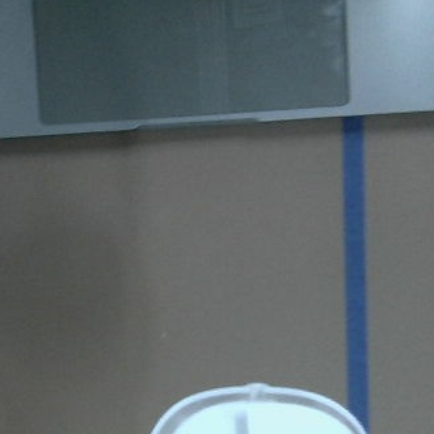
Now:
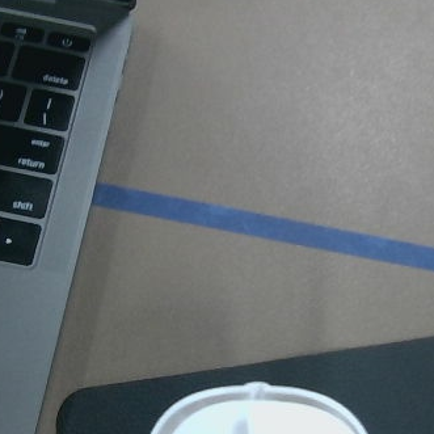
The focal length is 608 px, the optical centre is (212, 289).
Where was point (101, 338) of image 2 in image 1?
out of view
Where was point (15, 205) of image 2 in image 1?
out of view
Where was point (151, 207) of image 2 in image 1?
out of view
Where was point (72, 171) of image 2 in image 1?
out of view
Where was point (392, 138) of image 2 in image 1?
out of view
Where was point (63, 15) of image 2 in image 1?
out of view
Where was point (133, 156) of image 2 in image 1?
out of view
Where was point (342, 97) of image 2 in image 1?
out of view
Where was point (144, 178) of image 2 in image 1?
out of view
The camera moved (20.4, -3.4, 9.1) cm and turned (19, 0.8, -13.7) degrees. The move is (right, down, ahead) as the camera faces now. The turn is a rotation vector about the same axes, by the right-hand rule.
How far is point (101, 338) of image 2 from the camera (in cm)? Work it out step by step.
Match in image 1: out of view, so can't triangulate
Depth by eye: about 22.4 cm
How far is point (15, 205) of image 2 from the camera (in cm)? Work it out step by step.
Match in image 1: out of view, so can't triangulate
Depth by eye: about 22.6 cm
